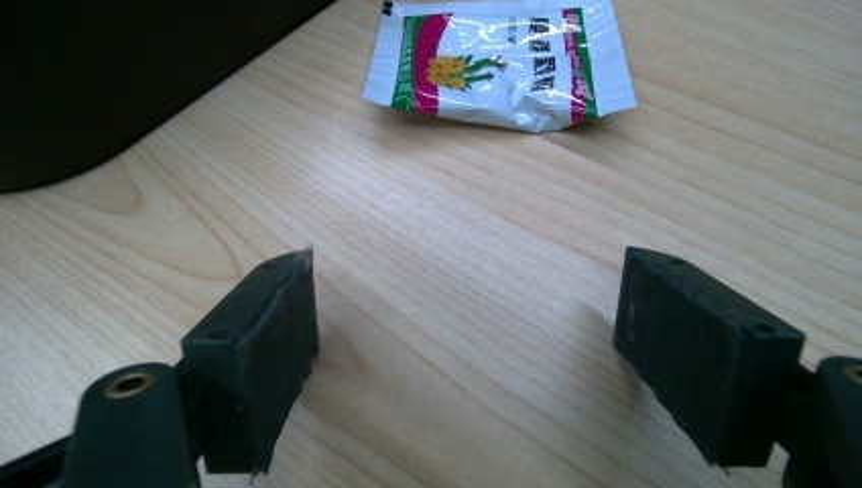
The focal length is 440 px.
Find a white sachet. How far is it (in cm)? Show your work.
Position in the image: (499, 64)
Opposite edges: (371, 67), (627, 67)
Span in pixels = 627 - 371 = 256 px
True span ≈ 8.0 cm
Depth = focal length · true span / span in pixels = 440 · 8.0 / 256 = 13.8 cm
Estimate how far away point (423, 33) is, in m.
0.15
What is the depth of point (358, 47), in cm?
15.7
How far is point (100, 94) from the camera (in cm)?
11.8
